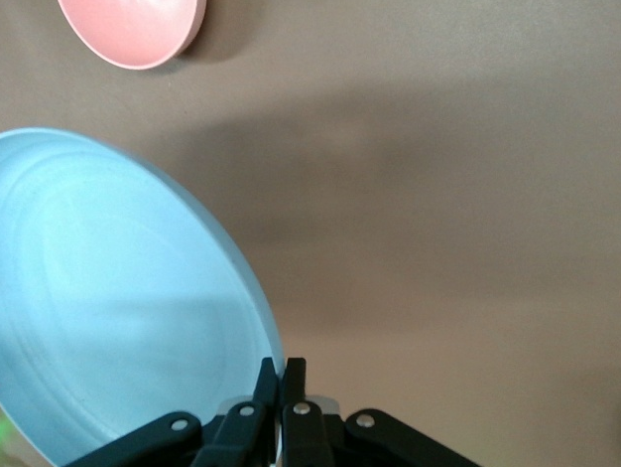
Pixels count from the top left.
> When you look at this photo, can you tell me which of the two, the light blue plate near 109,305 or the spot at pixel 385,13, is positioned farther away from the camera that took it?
The spot at pixel 385,13.
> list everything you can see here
A light blue plate, part of a pink bowl, a black gripper and a beige-brown surface.
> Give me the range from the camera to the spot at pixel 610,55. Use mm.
297mm.
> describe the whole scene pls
A large light blue plate fills the left side, with the closed black gripper fingers at its lower right edge. Part of a pink bowl shows at the top left. The rest is a plain beige-brown surface with soft shadows across it.
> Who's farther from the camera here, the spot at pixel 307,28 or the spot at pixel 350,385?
The spot at pixel 350,385.
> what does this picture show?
A black gripper at the edge of a light blue plate on a beige-brown surface, with a pink bowl partly in view at the top.
